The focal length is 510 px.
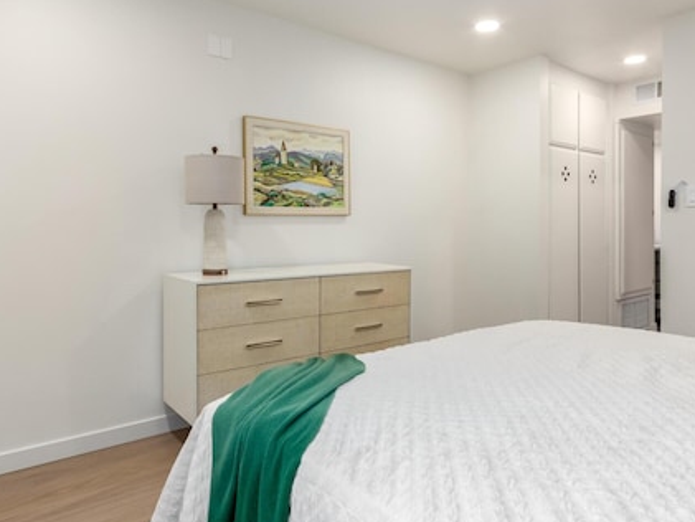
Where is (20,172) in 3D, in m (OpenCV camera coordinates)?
(-1.46, -0.40, 2.31)

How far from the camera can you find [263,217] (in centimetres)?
305

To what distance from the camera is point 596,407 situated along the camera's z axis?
1.19 meters

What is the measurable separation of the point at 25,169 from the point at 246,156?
108 cm

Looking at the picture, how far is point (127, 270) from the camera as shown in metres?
2.62

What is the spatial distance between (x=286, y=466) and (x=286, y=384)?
38 cm

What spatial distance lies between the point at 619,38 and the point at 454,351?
2.77 metres

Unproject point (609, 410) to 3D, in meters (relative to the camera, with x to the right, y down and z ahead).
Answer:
(0.60, 0.34, 1.17)

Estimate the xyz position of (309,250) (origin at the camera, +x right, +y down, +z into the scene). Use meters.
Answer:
(-0.24, -0.07, 3.26)

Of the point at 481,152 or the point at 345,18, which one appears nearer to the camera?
the point at 345,18

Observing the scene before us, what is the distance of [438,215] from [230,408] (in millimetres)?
2972

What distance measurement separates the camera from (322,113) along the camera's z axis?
10.7ft

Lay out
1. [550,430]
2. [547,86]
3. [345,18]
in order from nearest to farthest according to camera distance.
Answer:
1. [550,430]
2. [345,18]
3. [547,86]

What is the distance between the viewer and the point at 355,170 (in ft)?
11.4

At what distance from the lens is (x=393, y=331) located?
10.0 feet

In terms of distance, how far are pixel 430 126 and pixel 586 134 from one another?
131cm

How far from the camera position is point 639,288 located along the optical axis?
4.52 m

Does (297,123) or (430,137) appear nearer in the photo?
(297,123)

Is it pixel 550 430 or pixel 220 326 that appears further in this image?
pixel 220 326

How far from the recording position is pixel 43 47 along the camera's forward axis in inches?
92.2

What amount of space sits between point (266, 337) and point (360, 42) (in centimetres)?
213

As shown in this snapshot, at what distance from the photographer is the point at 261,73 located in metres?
3.00

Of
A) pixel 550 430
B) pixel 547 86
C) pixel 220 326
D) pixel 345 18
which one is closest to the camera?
pixel 550 430
